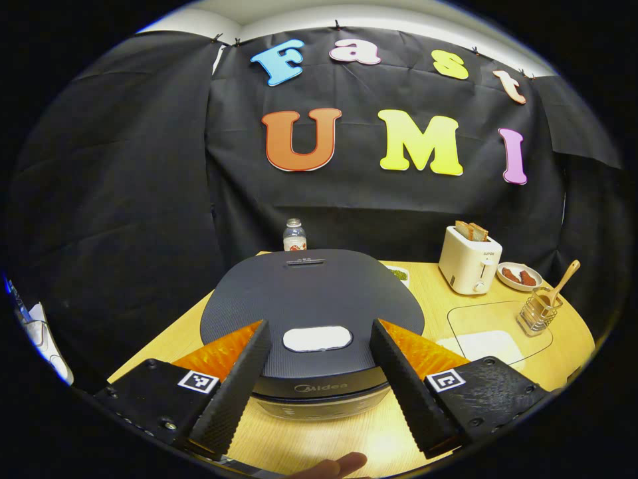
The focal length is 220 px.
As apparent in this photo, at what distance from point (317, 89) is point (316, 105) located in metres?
0.095

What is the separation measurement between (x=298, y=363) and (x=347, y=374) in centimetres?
3.3

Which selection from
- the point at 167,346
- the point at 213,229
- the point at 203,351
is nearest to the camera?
the point at 203,351

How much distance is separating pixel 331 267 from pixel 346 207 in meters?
0.588

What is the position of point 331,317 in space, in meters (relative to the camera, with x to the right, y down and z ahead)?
(0.010, 0.073, 0.163)

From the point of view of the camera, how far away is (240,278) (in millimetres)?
221

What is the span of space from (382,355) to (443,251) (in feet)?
2.021

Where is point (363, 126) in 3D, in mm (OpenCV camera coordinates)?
(167, -499, 700)

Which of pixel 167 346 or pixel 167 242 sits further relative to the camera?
pixel 167 242

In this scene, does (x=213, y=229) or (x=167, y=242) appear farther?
(x=213, y=229)

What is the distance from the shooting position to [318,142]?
74.1cm

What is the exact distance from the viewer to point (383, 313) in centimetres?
16.4

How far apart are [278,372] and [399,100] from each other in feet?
3.192

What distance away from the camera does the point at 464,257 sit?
45.3 cm

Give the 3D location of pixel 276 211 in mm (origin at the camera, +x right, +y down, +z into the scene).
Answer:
(-171, -127, 842)

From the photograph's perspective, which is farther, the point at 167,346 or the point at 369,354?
the point at 167,346

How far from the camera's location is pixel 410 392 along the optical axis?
62 millimetres

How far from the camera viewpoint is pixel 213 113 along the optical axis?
0.694m

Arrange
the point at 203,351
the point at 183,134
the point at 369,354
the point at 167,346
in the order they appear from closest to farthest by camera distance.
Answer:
the point at 203,351
the point at 369,354
the point at 167,346
the point at 183,134

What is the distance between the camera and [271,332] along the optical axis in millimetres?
146

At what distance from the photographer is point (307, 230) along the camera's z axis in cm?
85.4

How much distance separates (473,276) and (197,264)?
0.990 metres

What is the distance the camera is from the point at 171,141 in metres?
0.592
